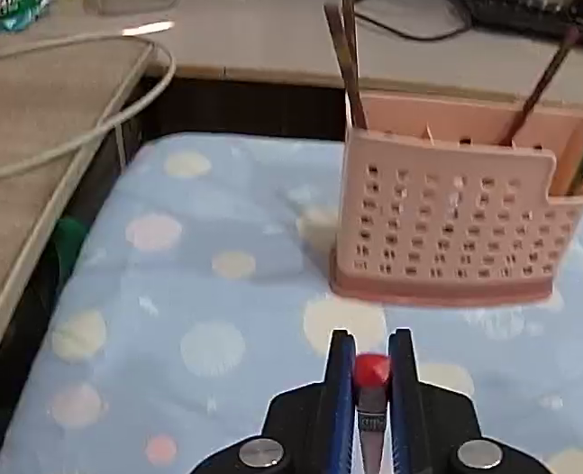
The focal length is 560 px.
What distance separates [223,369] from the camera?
373mm

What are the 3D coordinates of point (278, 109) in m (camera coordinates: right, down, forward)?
(-0.018, -0.166, 0.714)

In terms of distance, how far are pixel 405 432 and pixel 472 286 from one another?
0.348 metres

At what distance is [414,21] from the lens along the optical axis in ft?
2.593

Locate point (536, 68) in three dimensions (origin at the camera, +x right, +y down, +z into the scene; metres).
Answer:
(0.343, -0.238, 0.704)

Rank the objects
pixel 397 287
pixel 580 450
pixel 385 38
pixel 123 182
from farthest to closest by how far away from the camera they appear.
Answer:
1. pixel 385 38
2. pixel 123 182
3. pixel 397 287
4. pixel 580 450

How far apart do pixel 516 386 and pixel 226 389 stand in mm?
202

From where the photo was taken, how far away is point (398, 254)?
392 mm

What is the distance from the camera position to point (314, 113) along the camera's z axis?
71.8 cm

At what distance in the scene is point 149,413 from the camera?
13.50 inches

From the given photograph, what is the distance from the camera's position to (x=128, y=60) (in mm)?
574

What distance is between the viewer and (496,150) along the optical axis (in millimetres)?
327

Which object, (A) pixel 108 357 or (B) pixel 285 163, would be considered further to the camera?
(B) pixel 285 163

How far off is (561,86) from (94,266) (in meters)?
0.624

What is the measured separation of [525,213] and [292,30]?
48.5cm

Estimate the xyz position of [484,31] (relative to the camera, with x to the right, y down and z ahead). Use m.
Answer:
(0.300, -0.326, 0.795)

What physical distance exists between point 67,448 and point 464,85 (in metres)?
0.579

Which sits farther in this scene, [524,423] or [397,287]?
[397,287]

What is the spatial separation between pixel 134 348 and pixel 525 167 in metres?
0.295

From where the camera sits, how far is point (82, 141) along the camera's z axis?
0.442 m

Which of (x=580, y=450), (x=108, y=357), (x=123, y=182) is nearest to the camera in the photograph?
(x=580, y=450)

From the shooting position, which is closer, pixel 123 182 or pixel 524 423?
pixel 524 423

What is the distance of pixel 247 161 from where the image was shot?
0.554 metres
